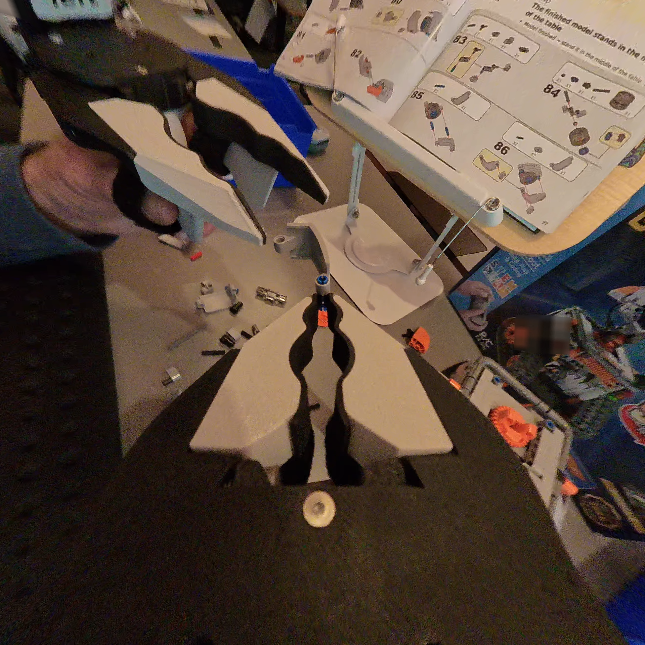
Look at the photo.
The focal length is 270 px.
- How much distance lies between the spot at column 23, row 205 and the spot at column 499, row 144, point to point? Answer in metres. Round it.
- approx. 0.39 meters
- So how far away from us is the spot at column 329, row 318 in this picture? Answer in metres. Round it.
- approx. 0.13 meters
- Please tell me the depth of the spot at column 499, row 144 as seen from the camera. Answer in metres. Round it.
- approx. 0.24 meters
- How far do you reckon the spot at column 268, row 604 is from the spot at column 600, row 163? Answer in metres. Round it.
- approx. 0.35 meters
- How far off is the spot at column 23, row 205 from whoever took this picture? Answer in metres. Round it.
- approx. 0.20 meters
